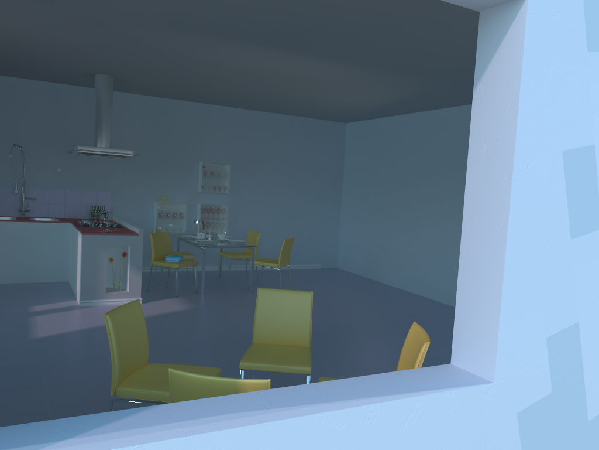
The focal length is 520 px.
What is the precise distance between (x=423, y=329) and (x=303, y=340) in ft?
3.01

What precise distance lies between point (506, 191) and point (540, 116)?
28 centimetres

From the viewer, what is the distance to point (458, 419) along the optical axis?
167 cm

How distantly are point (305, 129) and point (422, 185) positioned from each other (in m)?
2.41

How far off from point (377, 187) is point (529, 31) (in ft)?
20.8

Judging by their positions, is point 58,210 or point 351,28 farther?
point 58,210

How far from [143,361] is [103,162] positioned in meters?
5.08

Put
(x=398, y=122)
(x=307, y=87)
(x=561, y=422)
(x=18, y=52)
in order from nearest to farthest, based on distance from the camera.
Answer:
1. (x=561, y=422)
2. (x=18, y=52)
3. (x=307, y=87)
4. (x=398, y=122)

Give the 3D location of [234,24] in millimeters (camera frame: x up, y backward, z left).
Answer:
(1480, -3842, 479)

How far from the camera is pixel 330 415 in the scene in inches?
56.3

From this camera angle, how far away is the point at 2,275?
6.12m

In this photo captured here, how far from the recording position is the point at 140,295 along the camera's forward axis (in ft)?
18.2

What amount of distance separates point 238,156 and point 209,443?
22.9 feet

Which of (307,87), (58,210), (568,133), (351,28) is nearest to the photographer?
(568,133)

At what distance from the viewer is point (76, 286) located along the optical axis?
564 cm

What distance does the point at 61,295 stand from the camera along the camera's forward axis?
226 inches

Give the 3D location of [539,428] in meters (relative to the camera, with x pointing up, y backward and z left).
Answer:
(-0.73, -1.87, -0.87)

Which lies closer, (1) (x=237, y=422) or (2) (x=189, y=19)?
(1) (x=237, y=422)

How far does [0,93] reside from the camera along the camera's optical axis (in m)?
6.46

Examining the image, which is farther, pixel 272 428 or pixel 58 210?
pixel 58 210

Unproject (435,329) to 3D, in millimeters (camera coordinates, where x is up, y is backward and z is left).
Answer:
(-1051, -5249, -1376)

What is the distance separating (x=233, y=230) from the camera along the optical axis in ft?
26.5

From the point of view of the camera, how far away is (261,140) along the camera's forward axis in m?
8.17
